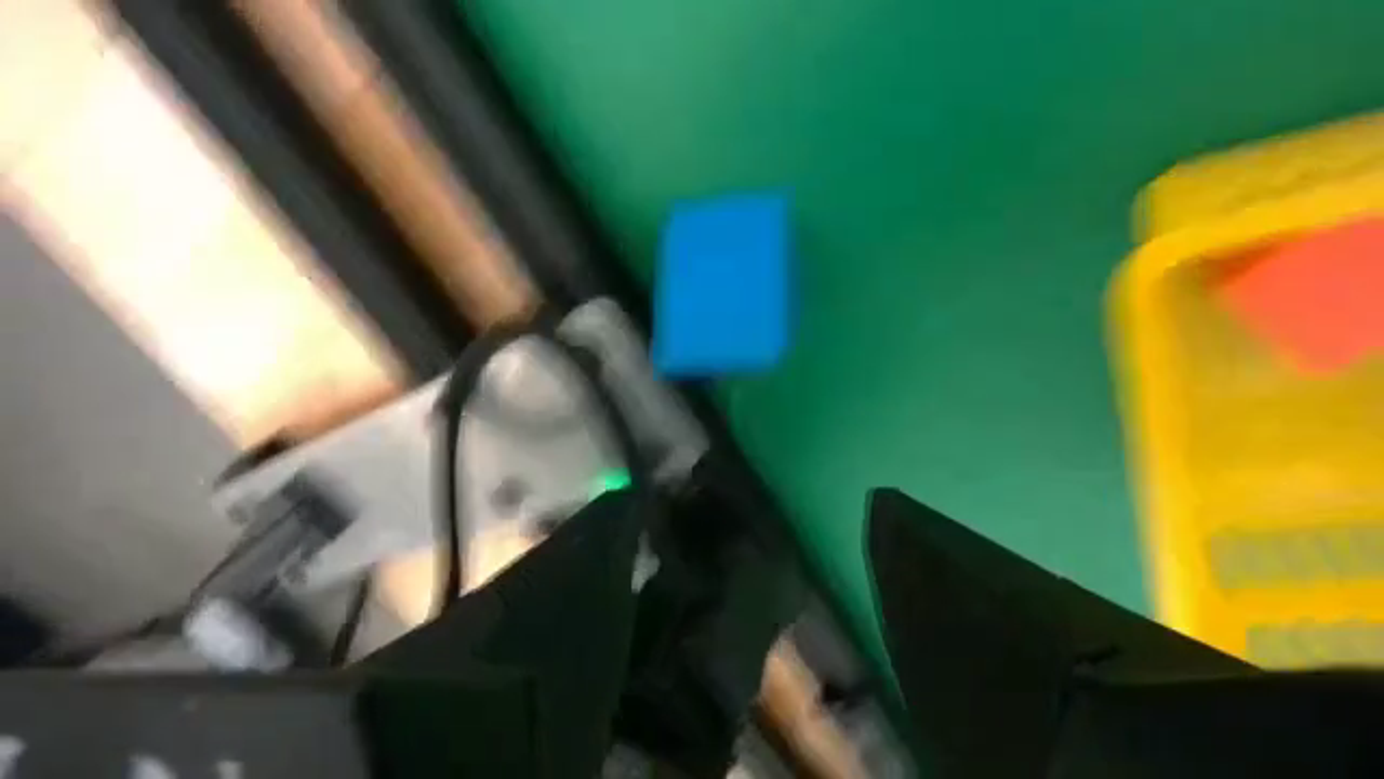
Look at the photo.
Operator: Would you mind estimating how wide the lone blue block at (721,282) is?
Robot: 0.030 m
Operator: The yellow tray at (1268,412) to the lone blue block at (721,282), how far?
Robot: 0.112 m
